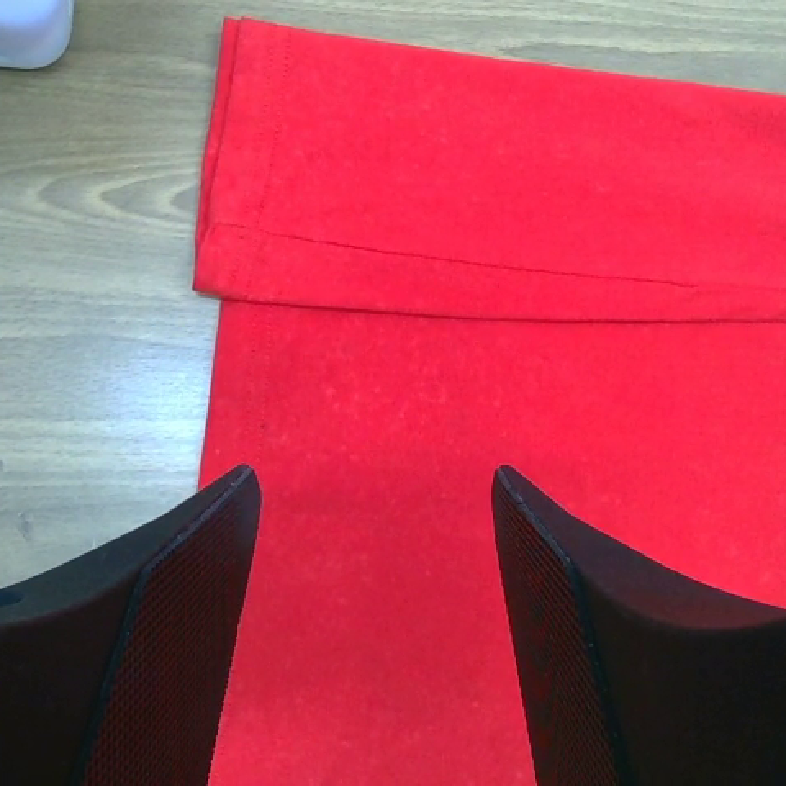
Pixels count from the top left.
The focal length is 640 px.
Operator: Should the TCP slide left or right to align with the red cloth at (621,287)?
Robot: right
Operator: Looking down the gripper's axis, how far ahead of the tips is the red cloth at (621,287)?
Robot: 0.132m
